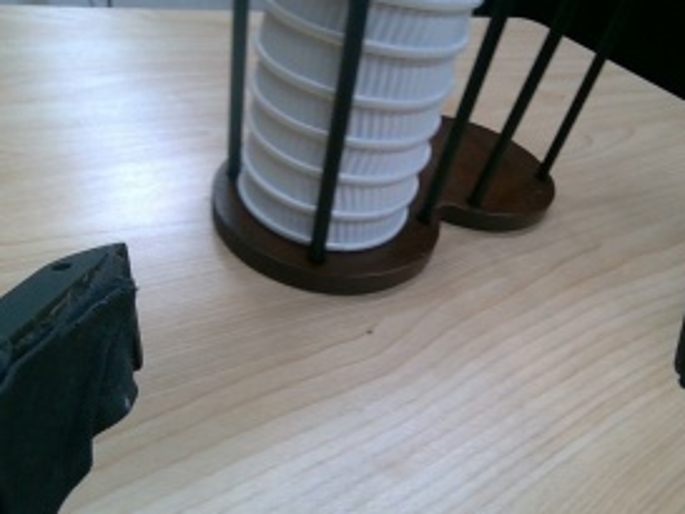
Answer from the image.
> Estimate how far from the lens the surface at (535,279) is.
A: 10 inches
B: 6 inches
A
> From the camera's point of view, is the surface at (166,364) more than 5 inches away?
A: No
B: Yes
B
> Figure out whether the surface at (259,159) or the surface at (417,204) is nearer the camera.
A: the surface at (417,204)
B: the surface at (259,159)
B
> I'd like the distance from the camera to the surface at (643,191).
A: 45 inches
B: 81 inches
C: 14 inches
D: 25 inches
C
